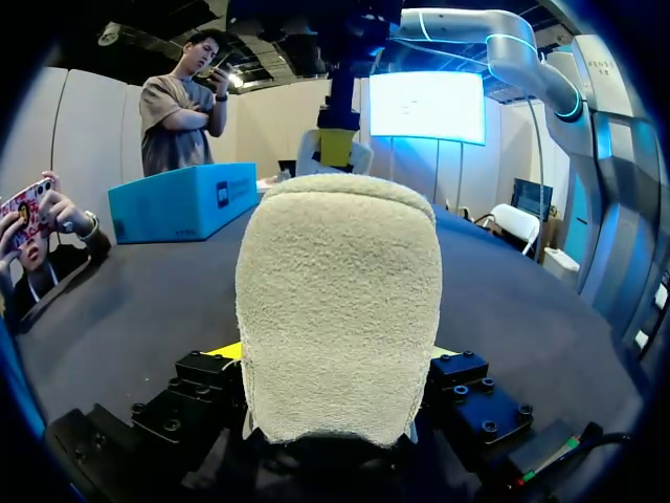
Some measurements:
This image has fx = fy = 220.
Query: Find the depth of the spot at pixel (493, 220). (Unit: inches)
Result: 42.7 in
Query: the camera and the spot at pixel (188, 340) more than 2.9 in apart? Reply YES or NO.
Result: YES
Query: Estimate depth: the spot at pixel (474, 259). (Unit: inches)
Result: 12.2 in
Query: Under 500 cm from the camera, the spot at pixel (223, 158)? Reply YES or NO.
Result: YES
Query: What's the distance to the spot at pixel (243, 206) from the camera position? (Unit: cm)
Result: 56.7 cm
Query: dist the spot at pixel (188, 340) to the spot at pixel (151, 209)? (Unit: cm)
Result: 34.9 cm
